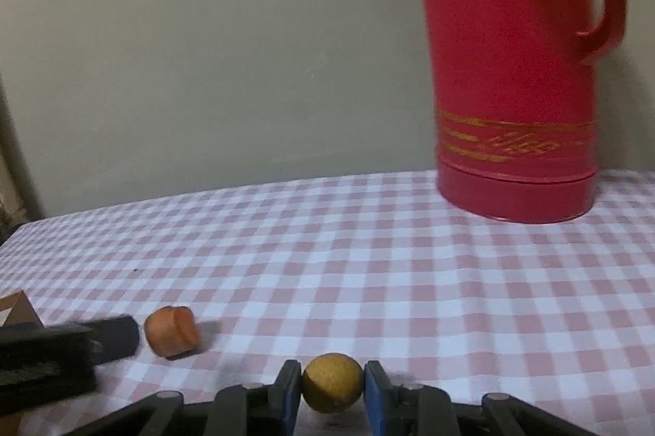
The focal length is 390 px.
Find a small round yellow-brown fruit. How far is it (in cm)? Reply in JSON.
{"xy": [334, 379], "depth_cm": 12.8}
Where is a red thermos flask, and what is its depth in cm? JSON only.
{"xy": [514, 41], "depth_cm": 20.4}
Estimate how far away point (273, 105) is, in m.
0.41
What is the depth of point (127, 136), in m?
0.46
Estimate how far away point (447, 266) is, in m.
0.24
